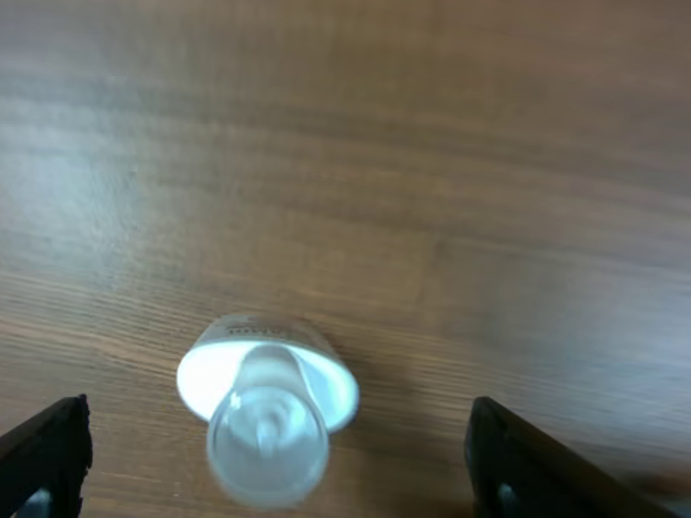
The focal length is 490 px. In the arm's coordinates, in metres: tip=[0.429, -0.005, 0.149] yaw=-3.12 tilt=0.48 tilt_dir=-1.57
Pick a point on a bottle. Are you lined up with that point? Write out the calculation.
Bottle: at (266, 378)
Spot straight below the gripper: (278, 387)
Gap right in the picture ≈ -0.004 m
Gap up in the picture ≈ 0.001 m
Picture right, in the arm's axes = (cos(yaw), sin(yaw)) = (cos(-3.12), sin(-3.12)) = (-1.000, -0.022)
Picture up, in the arm's axes = (-sin(yaw), cos(yaw)) = (0.022, -1.000)
Move = gap right · picture right + gap up · picture up = -0.004 · (-1.000, -0.022) + 0.001 · (0.022, -1.000) = (0.004, -0.001) m
Target = tip + move = (0.429, -0.005) + (0.004, -0.001) = (0.433, -0.006) m
Distance to move = √(0.004² + (-0.001)²) = 0.004 m
Lined up (within 0.02 m)? 0.004 < 0.02, so yes
